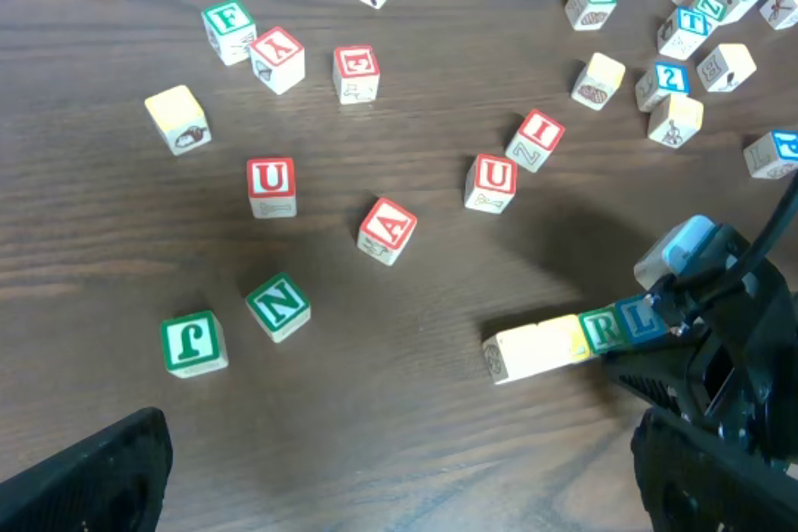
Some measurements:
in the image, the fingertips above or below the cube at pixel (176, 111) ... Below.
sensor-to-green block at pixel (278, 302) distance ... 0.289 m.
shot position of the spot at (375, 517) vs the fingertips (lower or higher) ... Lower.
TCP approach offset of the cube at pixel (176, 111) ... 0.266 m.
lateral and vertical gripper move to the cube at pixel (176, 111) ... 0.150 m to the left, 0.024 m up.
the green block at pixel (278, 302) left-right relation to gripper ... Left.
